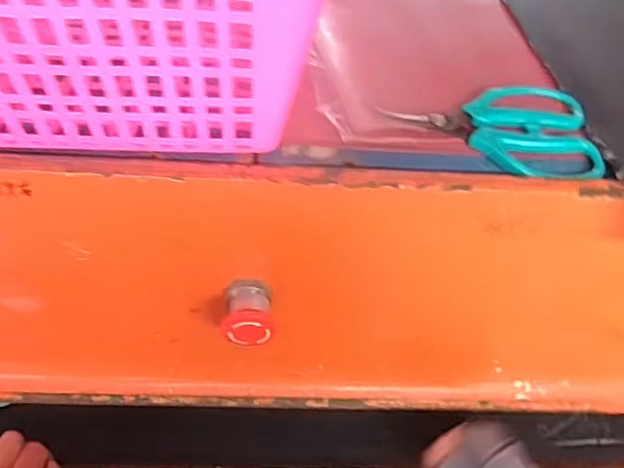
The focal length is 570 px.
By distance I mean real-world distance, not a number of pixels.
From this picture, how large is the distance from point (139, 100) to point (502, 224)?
0.232 meters

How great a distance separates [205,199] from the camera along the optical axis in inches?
13.33

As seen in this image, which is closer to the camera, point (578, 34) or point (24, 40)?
point (24, 40)

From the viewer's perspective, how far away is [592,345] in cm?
48.9

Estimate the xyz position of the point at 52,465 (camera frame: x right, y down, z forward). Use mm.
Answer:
(-219, 196, 487)

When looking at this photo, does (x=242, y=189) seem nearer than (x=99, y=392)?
Yes

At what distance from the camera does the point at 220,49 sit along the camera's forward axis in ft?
0.904

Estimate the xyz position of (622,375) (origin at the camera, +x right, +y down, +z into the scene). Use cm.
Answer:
(28.2, 12.8, 53.1)

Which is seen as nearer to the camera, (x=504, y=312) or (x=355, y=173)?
(x=355, y=173)

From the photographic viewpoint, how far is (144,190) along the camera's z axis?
33.1 centimetres

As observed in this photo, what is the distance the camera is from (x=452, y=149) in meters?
0.375

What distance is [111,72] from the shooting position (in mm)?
283

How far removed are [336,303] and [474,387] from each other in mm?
171

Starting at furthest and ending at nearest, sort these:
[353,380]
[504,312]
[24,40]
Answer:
[353,380] → [504,312] → [24,40]

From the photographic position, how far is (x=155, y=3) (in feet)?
0.826

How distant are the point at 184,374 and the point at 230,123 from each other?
0.853 ft

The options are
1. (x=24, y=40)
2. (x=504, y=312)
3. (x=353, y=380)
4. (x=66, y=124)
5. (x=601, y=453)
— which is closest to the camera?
(x=24, y=40)

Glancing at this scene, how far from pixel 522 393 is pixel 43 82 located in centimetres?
46.3

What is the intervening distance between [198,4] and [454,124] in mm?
195

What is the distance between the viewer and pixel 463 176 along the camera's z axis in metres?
0.348

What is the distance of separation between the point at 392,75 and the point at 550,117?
11.2 cm

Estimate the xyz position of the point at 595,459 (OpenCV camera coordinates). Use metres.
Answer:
(0.277, 0.220, 0.574)

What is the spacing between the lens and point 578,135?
39.2 cm
